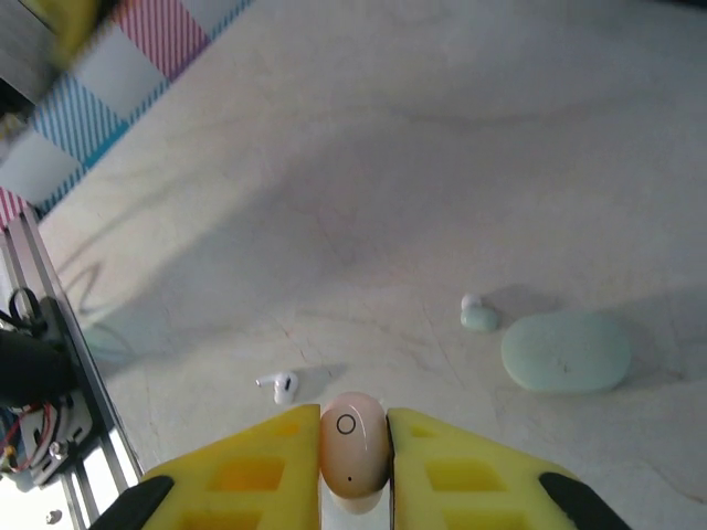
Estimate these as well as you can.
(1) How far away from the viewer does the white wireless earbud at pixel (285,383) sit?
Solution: The white wireless earbud at pixel (285,383) sits about 29.0 centimeters away.
